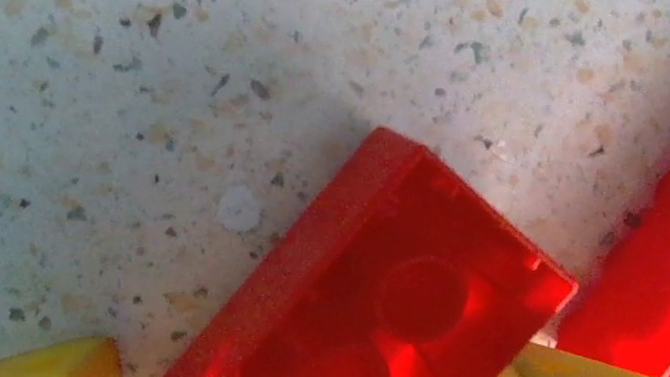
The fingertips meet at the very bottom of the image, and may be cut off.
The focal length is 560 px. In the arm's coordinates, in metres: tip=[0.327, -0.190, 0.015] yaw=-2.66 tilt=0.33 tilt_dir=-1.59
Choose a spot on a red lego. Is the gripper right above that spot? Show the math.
Red lego: pixel (403, 293)
Going straight down, the gripper lands at: (294, 364)
Gap right in the image ~ 0.012 m
Gap up in the image ~ 0.019 m
Image right, in the arm's axes = (cos(yaw), sin(yaw)) = (cos(-2.66), sin(-2.66)) = (-0.886, -0.463)
Image up, in the arm's axes = (-sin(yaw), cos(yaw)) = (0.463, -0.886)
Move = gap right * image right + gap up * image up = 0.012 * (-0.886, -0.463) + 0.019 * (0.463, -0.886) = (-0.002, -0.022) m
New position = tip + move = (0.327, -0.190) + (-0.002, -0.022) = (0.325, -0.212) m
Length of the move = sqrt((-0.002)**2 + (-0.022)**2) = 0.022 m
Lined up (within 0.02 m)? 0.022 >= 0.02, so no
